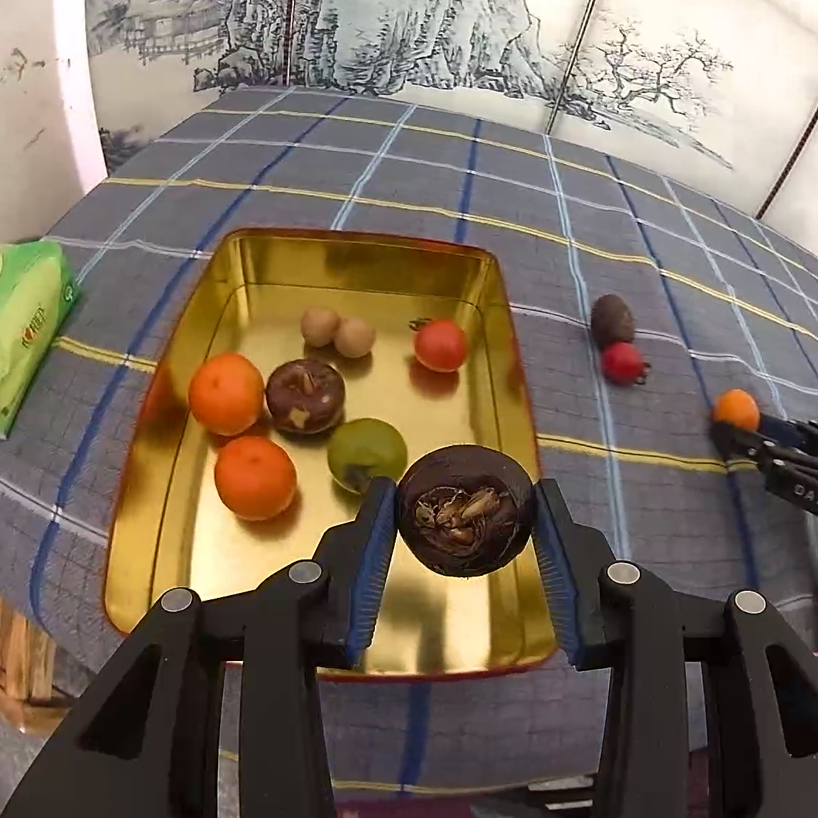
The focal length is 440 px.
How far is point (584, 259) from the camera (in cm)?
37.9
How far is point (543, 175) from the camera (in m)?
0.484
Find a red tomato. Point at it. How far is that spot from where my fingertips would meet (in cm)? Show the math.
Where the fingertips would meet: pixel (461, 490), depth ≈ 13.1 cm
Red tomato: pixel (438, 345), depth ≈ 24.8 cm
Ahead = object depth − fingertip depth = 24.8 − 13.1 = 11.7 cm
Right of the fingertips ≈ -1.3 cm
Down from the fingertips ≈ -5.2 cm
Straight-line distance = √(ahead² + right² + down²) = √(11.7² + (-1.3)² + (-5.2)²) = 12.9 cm
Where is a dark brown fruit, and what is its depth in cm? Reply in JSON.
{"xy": [611, 322], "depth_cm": 29.1}
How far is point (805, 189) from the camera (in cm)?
65.6
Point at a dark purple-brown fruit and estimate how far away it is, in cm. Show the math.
Position in the image: (466, 502)
Opposite edges: (465, 444), (468, 576)
Span in the image = √((468 − 465)² + (576 − 444)²) = 132 px
Physical span ≈ 3.5 cm
Depth = focal length × physical span / span in the image = 440 × 3.5 / 132 = 11.7 cm
